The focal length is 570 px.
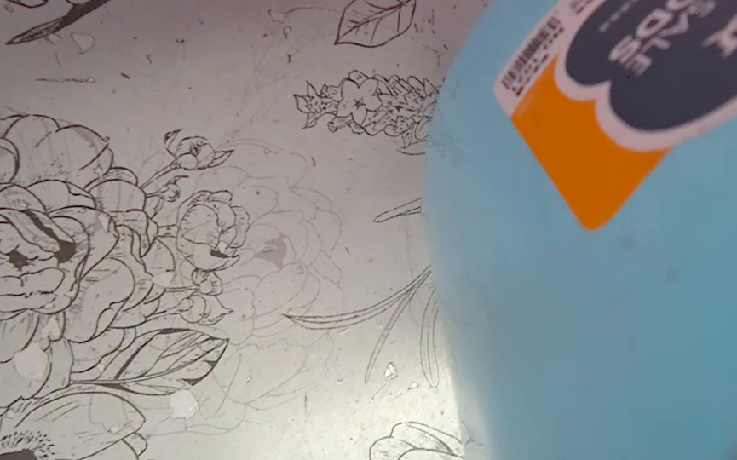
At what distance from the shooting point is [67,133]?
0.264 metres

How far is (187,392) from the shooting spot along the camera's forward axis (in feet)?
0.923

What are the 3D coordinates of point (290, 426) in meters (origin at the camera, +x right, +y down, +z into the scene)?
(-0.032, 0.084, 0.286)

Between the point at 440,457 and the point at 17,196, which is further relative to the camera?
the point at 440,457

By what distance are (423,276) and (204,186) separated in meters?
0.101

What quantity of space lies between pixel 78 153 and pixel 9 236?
0.039 metres

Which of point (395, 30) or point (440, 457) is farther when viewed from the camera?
point (440, 457)

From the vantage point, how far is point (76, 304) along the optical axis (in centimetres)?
27.3

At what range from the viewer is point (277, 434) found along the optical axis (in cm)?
28.6

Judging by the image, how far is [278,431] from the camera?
28.6 cm

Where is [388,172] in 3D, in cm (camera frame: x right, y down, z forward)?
(1.1, -2.5, 27.4)

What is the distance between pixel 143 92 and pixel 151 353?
10.3 centimetres

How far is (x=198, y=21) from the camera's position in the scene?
0.261 meters

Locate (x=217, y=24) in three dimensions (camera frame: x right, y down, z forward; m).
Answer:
(-0.059, -0.081, 0.262)

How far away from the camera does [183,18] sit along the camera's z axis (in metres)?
0.261

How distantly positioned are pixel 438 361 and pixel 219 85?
0.153 metres

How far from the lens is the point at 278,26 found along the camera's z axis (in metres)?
0.263

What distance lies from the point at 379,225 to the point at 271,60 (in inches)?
3.22

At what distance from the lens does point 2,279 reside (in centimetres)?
27.1

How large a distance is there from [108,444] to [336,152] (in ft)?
0.487
